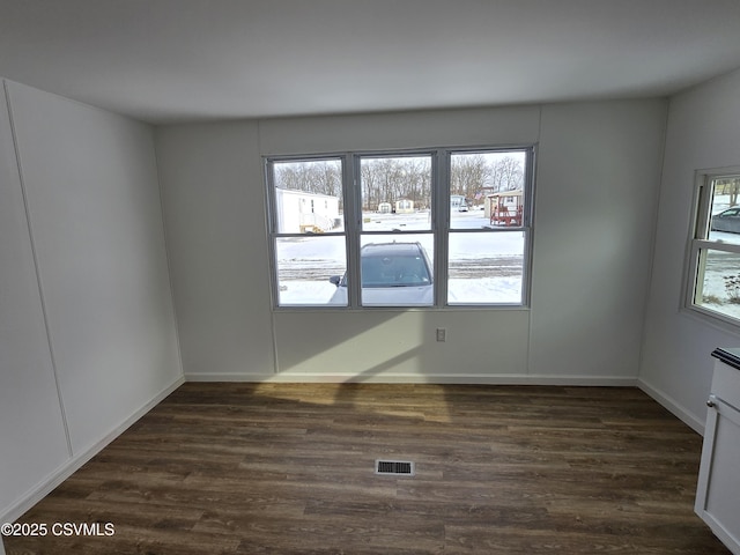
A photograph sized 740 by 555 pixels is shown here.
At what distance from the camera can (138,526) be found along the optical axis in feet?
6.75

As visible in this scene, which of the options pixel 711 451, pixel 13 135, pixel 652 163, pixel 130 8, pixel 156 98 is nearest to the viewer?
pixel 130 8

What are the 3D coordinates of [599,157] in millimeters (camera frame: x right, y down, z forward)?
(1935, -1009, 3146)

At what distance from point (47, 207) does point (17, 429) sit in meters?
1.34

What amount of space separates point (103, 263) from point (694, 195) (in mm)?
4437

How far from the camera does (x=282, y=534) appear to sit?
1979 millimetres

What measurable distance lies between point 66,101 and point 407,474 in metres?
3.35

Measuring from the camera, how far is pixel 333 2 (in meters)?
1.49

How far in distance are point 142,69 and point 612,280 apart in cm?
382

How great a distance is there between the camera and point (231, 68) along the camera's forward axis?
6.98 ft

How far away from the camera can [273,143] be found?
336 cm

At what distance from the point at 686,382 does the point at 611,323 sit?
68cm

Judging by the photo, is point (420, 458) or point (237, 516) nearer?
point (237, 516)

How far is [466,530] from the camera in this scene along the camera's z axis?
197cm

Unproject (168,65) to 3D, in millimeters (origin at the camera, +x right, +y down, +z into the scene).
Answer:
(-1112, -1169, 2057)

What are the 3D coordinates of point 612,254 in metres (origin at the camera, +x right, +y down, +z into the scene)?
(2.12, -0.20, 3.26)

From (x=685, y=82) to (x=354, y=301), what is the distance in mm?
3013

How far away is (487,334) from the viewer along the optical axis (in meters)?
3.51

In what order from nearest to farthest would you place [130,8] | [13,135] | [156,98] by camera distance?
[130,8] → [13,135] → [156,98]

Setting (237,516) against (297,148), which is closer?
(237,516)

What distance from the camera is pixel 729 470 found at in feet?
5.62

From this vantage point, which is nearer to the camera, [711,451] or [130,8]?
[130,8]

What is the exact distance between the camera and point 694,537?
1894 millimetres
